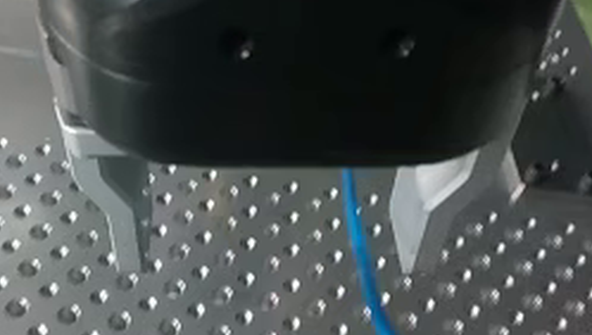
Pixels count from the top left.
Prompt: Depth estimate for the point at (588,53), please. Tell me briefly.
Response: Depth: 50.0 cm.

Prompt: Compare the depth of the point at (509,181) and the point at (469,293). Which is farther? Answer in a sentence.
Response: My answer is the point at (509,181).

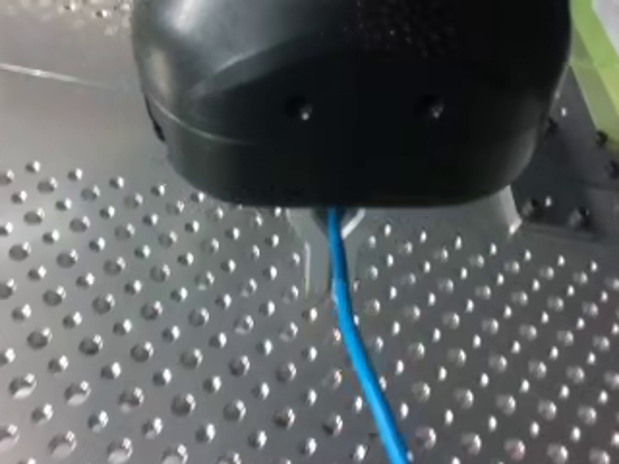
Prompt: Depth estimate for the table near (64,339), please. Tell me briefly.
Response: Depth: 23.2 cm.

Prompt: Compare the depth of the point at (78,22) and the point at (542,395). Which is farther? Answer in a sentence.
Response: My answer is the point at (78,22).

